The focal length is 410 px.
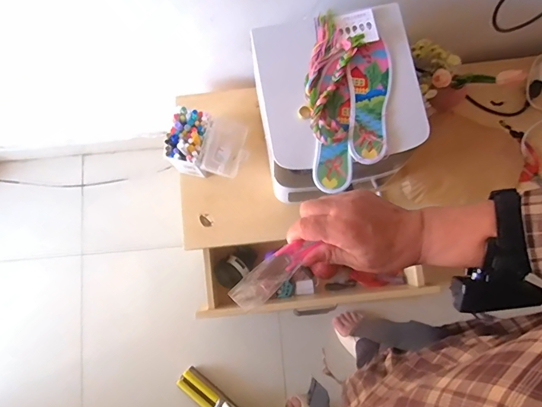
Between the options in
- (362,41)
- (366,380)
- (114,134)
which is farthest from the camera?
(114,134)

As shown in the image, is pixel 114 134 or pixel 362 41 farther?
pixel 114 134

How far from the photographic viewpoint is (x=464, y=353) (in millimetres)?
316

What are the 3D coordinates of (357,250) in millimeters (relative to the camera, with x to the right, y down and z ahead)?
(75, 41, 360)

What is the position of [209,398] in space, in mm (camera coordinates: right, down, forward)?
(-175, 553, 1167)

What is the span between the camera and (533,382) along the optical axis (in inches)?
8.17

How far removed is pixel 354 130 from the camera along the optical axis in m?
0.610

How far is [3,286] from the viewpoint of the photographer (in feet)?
4.510

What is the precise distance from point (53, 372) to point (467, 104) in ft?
4.893

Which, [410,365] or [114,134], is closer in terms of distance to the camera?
[410,365]

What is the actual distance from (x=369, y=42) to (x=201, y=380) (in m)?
1.014

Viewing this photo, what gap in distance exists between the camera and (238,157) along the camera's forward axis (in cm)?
83.3

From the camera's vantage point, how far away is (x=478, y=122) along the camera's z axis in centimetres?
89.5

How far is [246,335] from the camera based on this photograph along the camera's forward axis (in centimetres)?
127.7

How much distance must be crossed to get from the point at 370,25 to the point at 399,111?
142mm

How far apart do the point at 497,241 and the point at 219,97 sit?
708 millimetres

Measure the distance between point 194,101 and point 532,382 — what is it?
2.762ft

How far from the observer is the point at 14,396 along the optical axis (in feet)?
4.411

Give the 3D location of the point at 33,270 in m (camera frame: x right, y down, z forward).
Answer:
(-0.827, 0.234, 1.436)

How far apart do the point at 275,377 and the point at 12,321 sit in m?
0.904

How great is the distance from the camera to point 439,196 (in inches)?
34.05

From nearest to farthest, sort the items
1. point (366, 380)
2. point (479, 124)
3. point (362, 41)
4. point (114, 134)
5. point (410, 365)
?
point (410, 365)
point (366, 380)
point (362, 41)
point (479, 124)
point (114, 134)

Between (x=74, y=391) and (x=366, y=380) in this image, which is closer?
(x=366, y=380)
